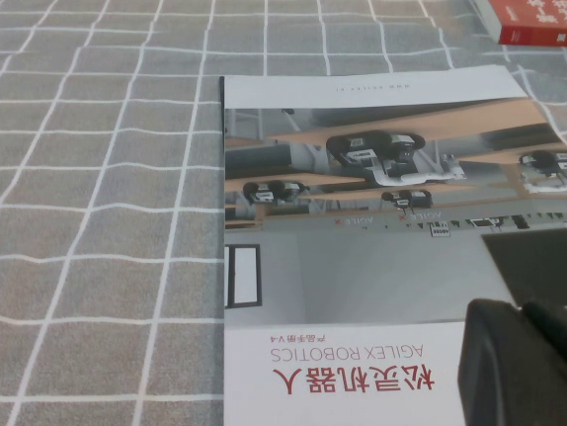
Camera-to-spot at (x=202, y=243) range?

approx. 12.5 inches

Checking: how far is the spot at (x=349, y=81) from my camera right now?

approx. 17.0 inches

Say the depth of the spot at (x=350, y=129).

approx. 15.2 inches

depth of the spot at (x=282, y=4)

approx. 21.4 inches

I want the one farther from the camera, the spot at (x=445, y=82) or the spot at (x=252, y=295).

the spot at (x=445, y=82)

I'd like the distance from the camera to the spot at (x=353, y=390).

approx. 9.5 inches

